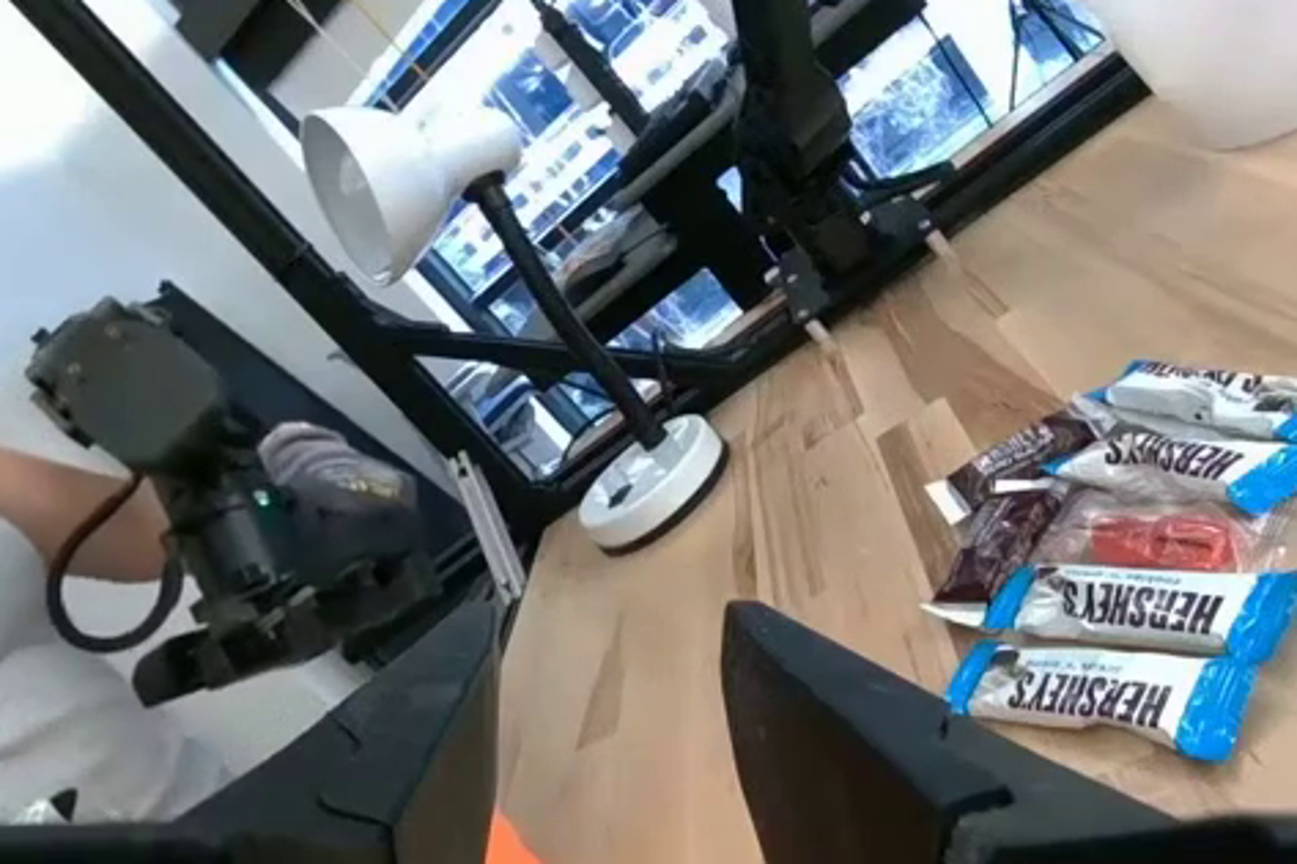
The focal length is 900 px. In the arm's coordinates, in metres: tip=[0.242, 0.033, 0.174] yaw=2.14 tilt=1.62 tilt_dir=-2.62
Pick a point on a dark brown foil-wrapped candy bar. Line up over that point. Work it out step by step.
Dark brown foil-wrapped candy bar: pixel (1057, 434)
Spot straight below the gripper: below the picture
Offset right in the picture ≈ 0.136 m
Offset up in the picture ≈ 0.272 m
Picture right, in the arm's axes = (cos(yaw), sin(yaw)) = (cos(2.14), sin(2.14)) = (-0.539, 0.842)
Picture up, in the arm's axes = (-sin(yaw), cos(yaw)) = (-0.842, -0.539)
Move = offset right × picture right + offset up × picture up = 0.136 × (-0.539, 0.842) + 0.272 × (-0.842, -0.539) = (-0.302, -0.032) m
Goal = tip + move = (0.242, 0.033) + (-0.302, -0.032) = (-0.060, 0.001) m
Distance to move = √((-0.302)² + (-0.032)²) = 0.304 m
Lined up to begin with (within 0.02 m)? 0.304 ≥ 0.02, so no
